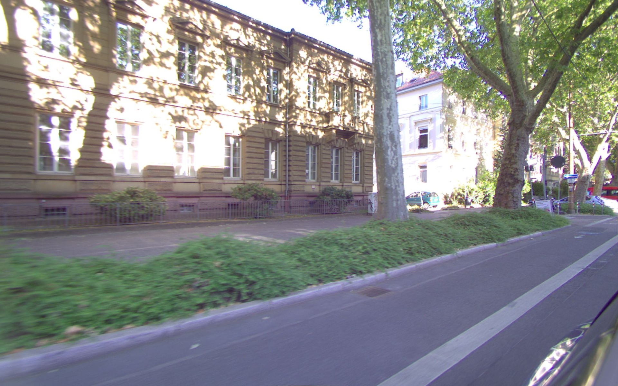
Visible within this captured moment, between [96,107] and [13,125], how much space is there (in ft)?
8.77

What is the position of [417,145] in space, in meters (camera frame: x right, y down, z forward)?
(12.24, -4.53, 34.67)

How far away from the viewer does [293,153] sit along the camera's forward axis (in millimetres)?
18938

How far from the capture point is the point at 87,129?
41.9 feet

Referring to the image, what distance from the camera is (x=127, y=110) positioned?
13595 millimetres

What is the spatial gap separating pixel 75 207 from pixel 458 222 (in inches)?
553

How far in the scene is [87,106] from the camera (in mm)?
12747

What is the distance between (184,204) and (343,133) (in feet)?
37.2

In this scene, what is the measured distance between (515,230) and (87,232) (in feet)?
45.4

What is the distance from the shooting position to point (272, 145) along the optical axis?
68.4 ft

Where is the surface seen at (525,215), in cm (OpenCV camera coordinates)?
(934, 107, 1352)

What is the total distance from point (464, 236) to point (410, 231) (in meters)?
2.09

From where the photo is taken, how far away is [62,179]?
40.6 ft

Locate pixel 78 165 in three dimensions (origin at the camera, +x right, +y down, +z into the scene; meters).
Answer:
(-8.90, -0.92, 12.56)

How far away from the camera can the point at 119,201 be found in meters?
10.6

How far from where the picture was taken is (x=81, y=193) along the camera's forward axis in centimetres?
1253

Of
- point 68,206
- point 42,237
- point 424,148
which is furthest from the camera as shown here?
point 424,148

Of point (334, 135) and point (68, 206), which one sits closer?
point (68, 206)

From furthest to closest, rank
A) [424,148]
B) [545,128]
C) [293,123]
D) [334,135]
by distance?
1. [545,128]
2. [424,148]
3. [334,135]
4. [293,123]

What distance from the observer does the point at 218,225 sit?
12369 millimetres

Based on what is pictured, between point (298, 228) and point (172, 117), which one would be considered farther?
point (172, 117)

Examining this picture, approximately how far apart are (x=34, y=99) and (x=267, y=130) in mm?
10137

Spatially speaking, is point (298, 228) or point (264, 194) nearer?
point (298, 228)
